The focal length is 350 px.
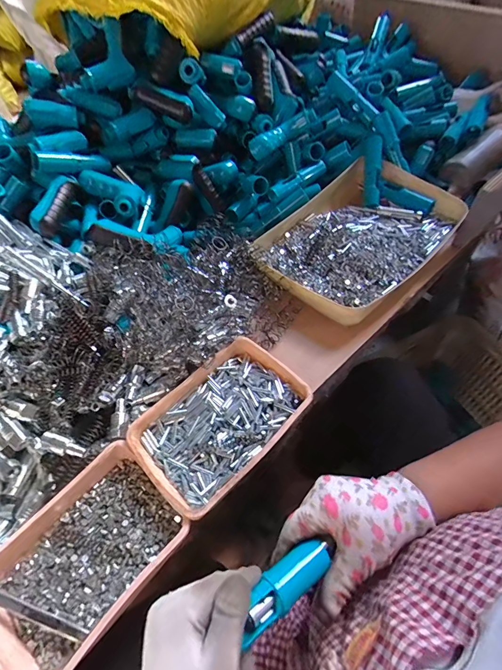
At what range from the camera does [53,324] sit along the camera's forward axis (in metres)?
0.456

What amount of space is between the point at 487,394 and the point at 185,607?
94.4 cm

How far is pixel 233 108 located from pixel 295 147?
5.29 inches

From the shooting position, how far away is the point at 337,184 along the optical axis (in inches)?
26.52

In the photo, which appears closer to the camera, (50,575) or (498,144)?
(50,575)

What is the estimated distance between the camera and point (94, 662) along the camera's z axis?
497mm

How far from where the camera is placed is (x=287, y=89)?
2.160ft

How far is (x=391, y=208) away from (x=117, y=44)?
21.46 inches

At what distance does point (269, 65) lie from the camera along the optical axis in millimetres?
649

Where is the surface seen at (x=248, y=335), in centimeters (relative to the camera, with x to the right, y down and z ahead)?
(-0.4, 0.0, 52.9)

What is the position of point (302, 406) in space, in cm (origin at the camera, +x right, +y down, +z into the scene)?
(6.3, 8.8, 42.8)

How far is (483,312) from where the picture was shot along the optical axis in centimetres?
90.3

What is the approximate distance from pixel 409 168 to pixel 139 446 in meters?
0.675

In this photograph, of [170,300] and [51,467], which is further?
[170,300]

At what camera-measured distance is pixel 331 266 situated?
570mm

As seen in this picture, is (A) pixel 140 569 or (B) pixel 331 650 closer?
(B) pixel 331 650

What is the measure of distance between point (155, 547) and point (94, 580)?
70mm

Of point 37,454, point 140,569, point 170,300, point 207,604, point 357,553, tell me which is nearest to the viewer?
point 207,604

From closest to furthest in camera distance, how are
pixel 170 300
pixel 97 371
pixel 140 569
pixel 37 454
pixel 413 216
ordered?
1. pixel 140 569
2. pixel 37 454
3. pixel 97 371
4. pixel 170 300
5. pixel 413 216

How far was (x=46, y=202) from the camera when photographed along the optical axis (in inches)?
21.48

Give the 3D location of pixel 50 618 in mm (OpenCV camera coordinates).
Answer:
(-196, 276, 339)

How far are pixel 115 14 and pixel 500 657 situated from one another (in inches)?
33.60

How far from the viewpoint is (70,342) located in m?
0.451
